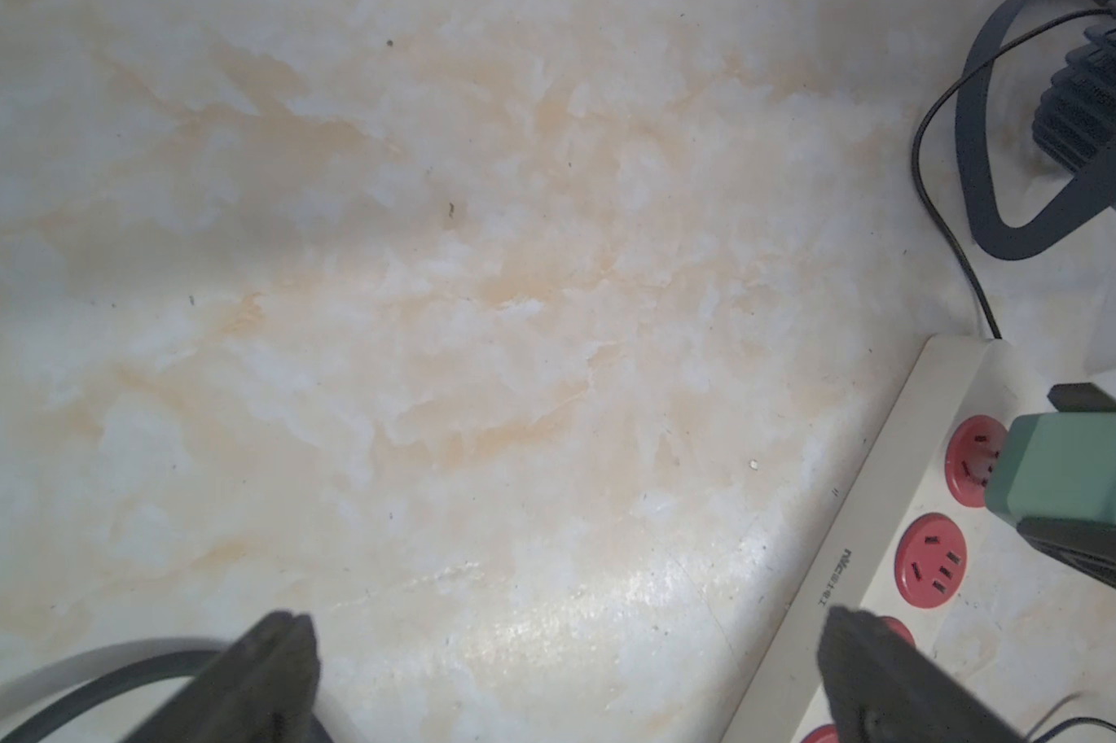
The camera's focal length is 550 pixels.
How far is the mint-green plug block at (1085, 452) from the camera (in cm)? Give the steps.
Real span: about 3.3 cm
Edge pixels: (1084, 519), (1086, 412)
Span in the image = sqrt((1086 - 1084)^2 + (519 - 412)^2) = 107 px
Distance = focal length * real span / span in the image = 550 * 3.3 / 107 = 17.0 cm
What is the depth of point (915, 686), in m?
0.071
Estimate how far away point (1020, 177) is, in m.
0.263
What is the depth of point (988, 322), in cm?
26.2
